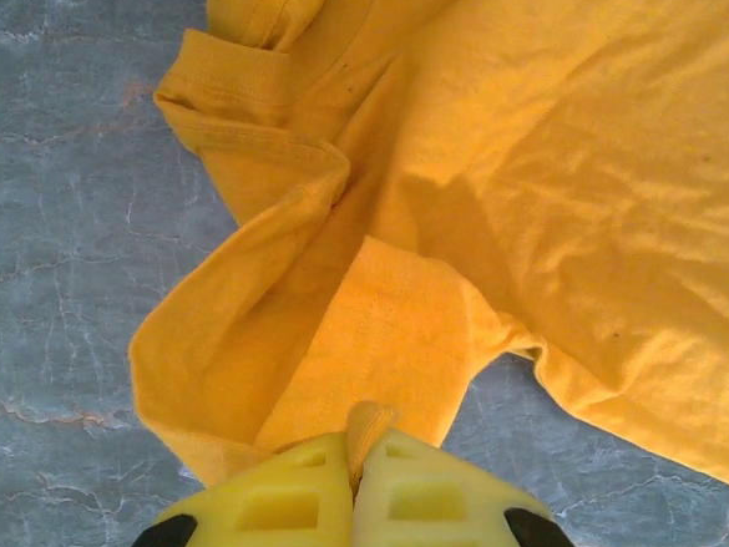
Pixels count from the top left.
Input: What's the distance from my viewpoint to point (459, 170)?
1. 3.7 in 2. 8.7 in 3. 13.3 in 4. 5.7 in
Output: 2
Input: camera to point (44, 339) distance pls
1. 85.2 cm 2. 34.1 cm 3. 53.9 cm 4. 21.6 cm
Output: 4
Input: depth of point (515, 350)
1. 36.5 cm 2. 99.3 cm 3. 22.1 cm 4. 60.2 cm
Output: 3
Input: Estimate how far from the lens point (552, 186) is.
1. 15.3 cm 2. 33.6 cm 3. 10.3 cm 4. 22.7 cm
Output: 4
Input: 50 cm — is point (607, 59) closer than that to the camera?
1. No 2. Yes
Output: 2
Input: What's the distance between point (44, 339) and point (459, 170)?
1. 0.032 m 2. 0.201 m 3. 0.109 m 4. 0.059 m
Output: 2
